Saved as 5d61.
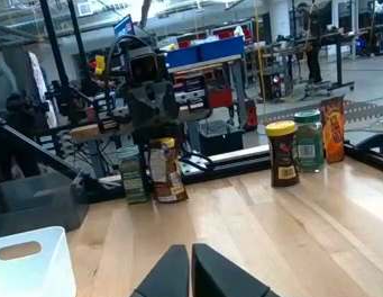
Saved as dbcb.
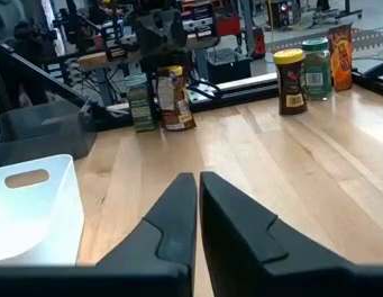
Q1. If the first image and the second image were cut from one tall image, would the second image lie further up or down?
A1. down

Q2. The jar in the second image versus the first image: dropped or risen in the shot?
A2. risen

